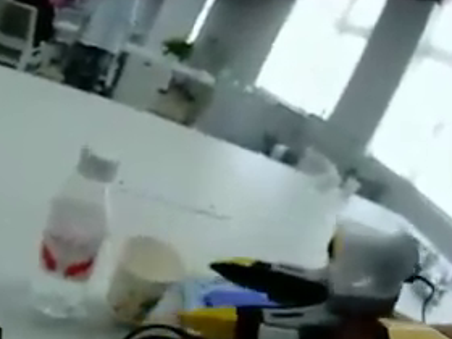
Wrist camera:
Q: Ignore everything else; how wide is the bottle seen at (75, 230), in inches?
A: Approx. 2.1 inches.
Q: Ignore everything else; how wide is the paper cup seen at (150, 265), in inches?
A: Approx. 2.1 inches.
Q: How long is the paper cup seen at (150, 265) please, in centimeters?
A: Approx. 9.3 centimeters.
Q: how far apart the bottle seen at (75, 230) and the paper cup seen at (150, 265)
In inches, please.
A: Approx. 3.7 inches.
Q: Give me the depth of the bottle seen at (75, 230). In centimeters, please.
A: Approx. 26.8 centimeters.
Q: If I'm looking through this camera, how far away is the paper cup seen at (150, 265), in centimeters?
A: Approx. 33.1 centimeters.
